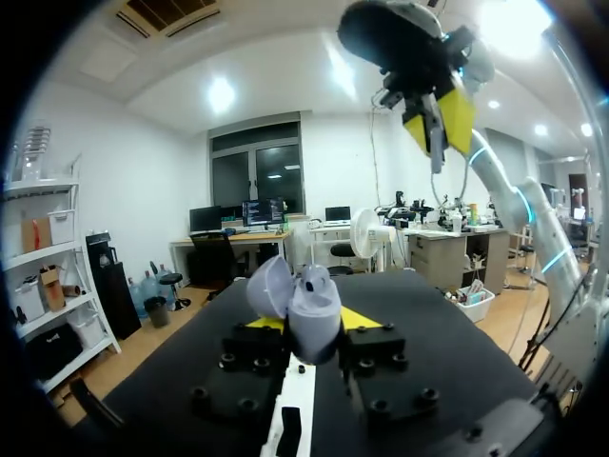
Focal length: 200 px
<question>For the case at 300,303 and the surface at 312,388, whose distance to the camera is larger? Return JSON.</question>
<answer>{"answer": "surface at 312,388"}</answer>
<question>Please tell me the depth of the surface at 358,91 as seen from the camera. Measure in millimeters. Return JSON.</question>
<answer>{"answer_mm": 2131}</answer>
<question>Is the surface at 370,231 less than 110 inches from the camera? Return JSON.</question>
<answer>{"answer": true}</answer>
